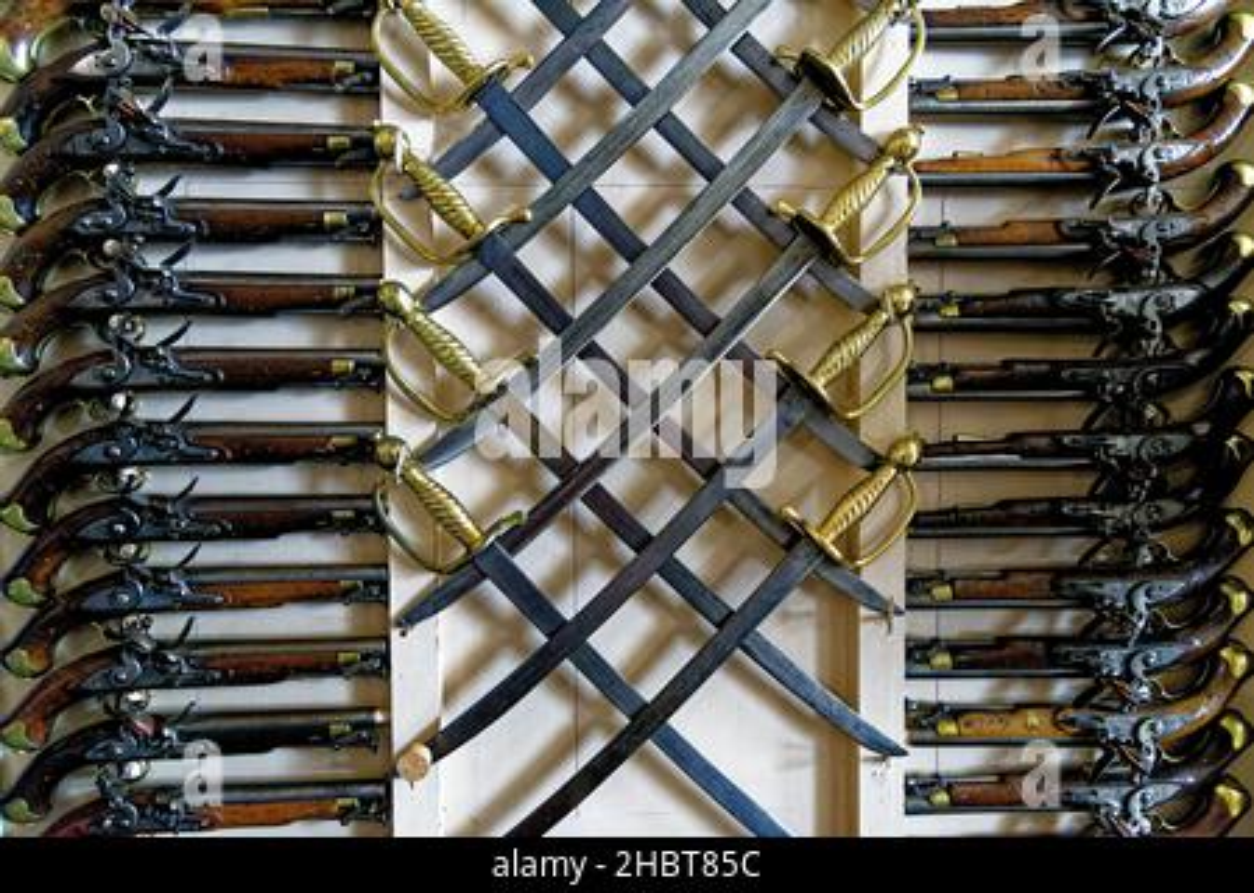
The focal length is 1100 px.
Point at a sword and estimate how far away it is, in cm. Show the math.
Pixel: (632, 573)
Endpoints: (420, 746), (861, 333)
Apparent size = sqrt((861 - 420)**2 + (746 - 333)**2) = 604 px
Physical size ~ 69.2 cm
Distance from the camera = focal length * physical size / apparent size = 1100 * 69.2 / 604 = 126.0 cm
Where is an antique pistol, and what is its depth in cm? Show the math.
Pixel: (227, 810)
Endpoints: (43, 835), (389, 799)
Apparent size = sqrt((389 - 43)**2 + (835 - 799)**2) = 348 px
Physical size ~ 40.5 cm
Distance from the camera = focal length * physical size / apparent size = 1100 * 40.5 / 348 = 128.0 cm
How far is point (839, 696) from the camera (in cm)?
132.3
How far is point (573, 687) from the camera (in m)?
1.32
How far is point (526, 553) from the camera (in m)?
1.31
